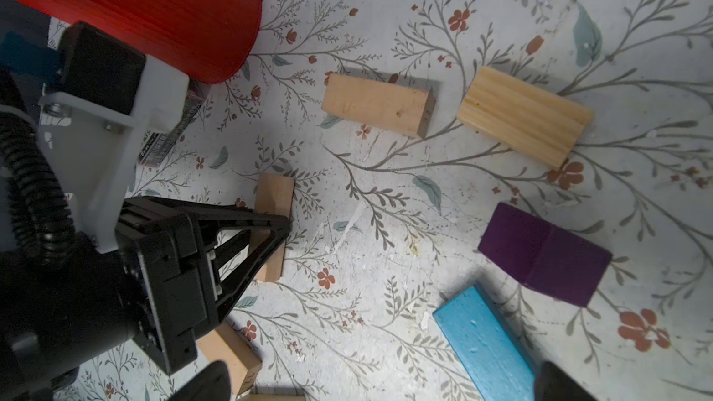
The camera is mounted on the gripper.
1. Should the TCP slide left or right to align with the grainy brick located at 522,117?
right
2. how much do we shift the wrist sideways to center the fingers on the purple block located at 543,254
right by 7 centimeters
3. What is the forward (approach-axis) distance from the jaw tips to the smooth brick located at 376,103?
14 centimeters
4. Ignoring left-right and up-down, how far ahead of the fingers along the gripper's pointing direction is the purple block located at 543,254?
5 centimeters
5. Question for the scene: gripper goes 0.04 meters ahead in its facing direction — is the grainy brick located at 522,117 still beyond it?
yes
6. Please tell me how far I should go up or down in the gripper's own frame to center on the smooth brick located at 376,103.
up by 5 centimeters
